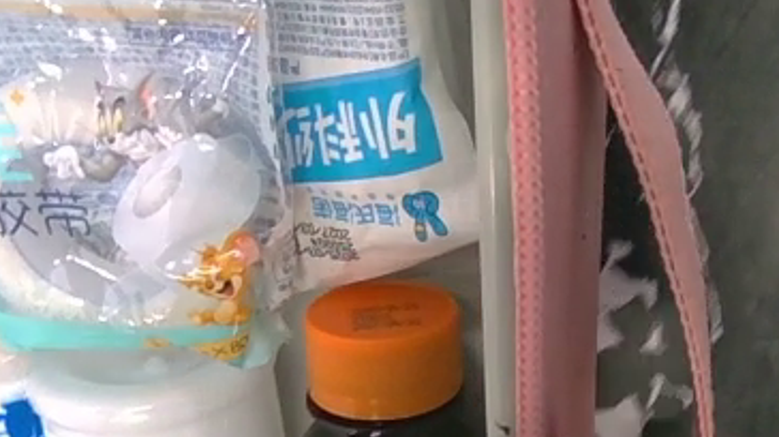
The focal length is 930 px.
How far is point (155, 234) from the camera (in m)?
0.15
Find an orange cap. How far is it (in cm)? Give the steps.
Position in the image: (386, 360)
Opposite edges: (309, 355), (460, 346)
Span in pixels = √((460 − 309)² + (355 − 346)²) = 151 px
Actual span ≈ 2.7 cm
Distance = focal length × actual span ÷ span in pixels = 930 × 2.7 ÷ 151 = 16.6 cm
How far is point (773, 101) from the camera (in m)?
0.17
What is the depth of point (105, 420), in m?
0.17
